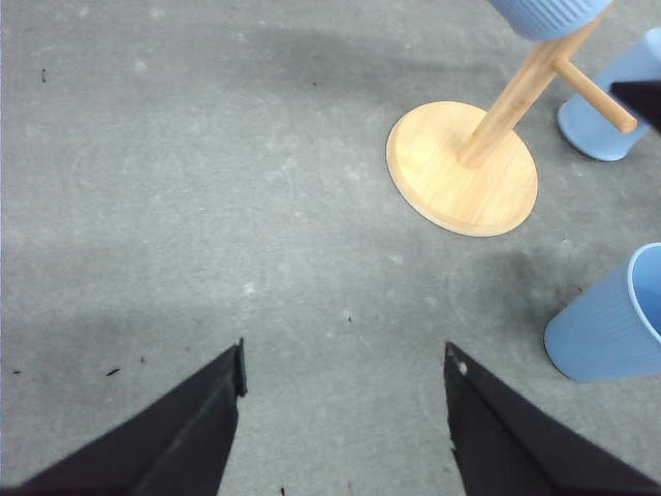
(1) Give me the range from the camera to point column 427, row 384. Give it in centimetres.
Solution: around 35.0 centimetres
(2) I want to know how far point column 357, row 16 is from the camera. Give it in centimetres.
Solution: around 53.0 centimetres
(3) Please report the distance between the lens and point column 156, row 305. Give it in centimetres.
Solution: around 33.2 centimetres
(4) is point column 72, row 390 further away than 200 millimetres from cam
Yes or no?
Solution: yes
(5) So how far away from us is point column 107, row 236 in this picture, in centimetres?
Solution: around 34.7 centimetres
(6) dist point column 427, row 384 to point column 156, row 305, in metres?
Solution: around 0.204 metres
